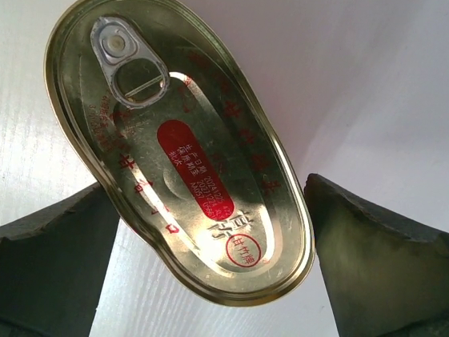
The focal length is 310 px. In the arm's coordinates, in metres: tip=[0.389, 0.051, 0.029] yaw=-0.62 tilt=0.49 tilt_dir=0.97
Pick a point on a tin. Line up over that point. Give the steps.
Tin: at (157, 108)
Spot straight below the gripper: (214, 180)
Error right in the picture ≈ -0.021 m
Error up in the picture ≈ 0.040 m
Picture right, in the arm's axes = (cos(yaw), sin(yaw)) = (cos(-0.62), sin(-0.62)) = (0.814, -0.581)
Picture up, in the arm's axes = (-sin(yaw), cos(yaw)) = (0.581, 0.814)
Move = error right * picture right + error up * picture up = -0.021 * (0.814, -0.581) + 0.040 * (0.581, 0.814) = (0.006, 0.045) m
Goal = tip + move = (0.389, 0.051) + (0.006, 0.045) = (0.395, 0.096) m
Distance to move = sqrt(0.006^2 + 0.045^2) = 0.045 m
Lined up to begin with (within 0.02 m)? 0.045 >= 0.02, so no
